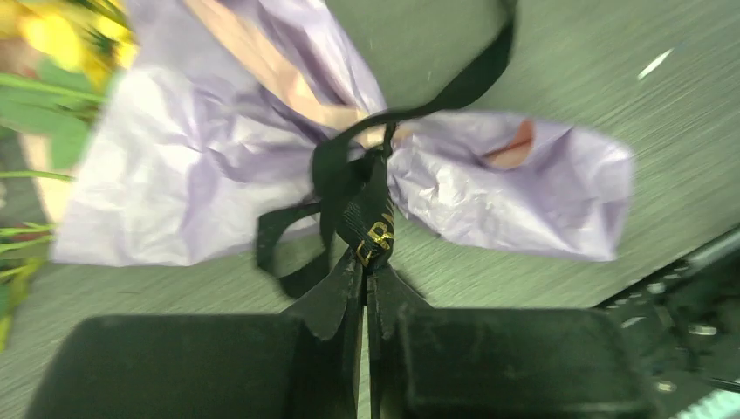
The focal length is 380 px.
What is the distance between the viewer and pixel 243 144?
25.3cm

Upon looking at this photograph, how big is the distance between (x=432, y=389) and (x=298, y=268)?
0.876ft

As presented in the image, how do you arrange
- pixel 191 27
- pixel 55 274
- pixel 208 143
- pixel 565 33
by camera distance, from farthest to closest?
pixel 565 33, pixel 55 274, pixel 208 143, pixel 191 27

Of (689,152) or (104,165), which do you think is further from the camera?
(689,152)

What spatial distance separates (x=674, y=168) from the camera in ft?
1.02

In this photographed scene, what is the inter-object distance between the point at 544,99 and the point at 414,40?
116 millimetres

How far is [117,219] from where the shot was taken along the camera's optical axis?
9.79 inches

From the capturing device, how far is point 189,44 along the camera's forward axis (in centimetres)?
23.1

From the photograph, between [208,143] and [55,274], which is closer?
[208,143]

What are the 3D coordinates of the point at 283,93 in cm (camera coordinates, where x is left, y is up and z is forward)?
(5.6, 7.6, 24.2)

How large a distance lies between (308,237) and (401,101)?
129mm

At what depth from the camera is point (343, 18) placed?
0.29 m

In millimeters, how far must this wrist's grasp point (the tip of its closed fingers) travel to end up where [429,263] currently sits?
158

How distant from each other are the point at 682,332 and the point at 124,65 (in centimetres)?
46.0

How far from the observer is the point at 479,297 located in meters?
0.30

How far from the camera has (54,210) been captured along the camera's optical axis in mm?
277

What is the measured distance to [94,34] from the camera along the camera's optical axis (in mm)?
245

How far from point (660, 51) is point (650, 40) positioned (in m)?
0.01

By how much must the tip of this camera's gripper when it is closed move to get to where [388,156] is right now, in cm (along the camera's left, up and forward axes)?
(-1.5, 5.4, 9.9)

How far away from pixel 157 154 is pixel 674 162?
40.1cm

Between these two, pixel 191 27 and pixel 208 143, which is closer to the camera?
pixel 191 27

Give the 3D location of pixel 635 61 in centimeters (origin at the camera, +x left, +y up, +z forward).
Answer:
(-22.0, 12.4, 30.8)

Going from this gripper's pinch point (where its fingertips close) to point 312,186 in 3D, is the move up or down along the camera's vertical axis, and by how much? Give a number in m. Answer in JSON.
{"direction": "up", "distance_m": 0.034}

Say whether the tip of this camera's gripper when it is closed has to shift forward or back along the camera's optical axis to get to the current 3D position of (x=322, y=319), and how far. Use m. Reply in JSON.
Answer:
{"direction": "back", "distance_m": 0.071}

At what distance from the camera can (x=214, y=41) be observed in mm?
233

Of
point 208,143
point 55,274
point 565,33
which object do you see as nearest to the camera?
point 208,143

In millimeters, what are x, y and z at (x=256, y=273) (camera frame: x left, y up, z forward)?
(87, -47, 289)
